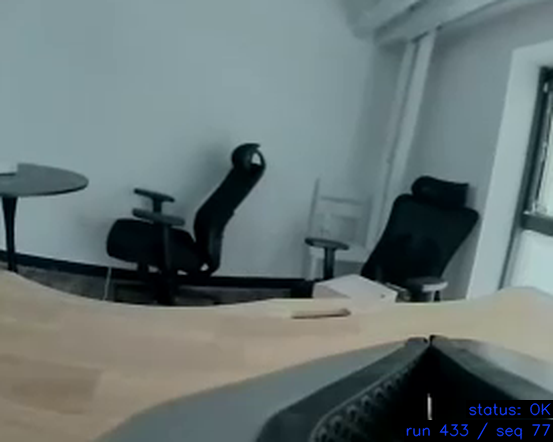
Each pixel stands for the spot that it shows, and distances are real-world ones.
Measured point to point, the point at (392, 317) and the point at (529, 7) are 1.64 m apart.
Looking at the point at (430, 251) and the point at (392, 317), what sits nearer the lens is the point at (392, 317).
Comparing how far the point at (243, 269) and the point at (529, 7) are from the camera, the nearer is the point at (529, 7).
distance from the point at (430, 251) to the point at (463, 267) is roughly 0.22 m
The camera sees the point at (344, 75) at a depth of 2.06 m.
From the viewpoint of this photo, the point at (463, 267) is 1.36 m away.
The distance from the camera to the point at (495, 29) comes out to 1.17 m.
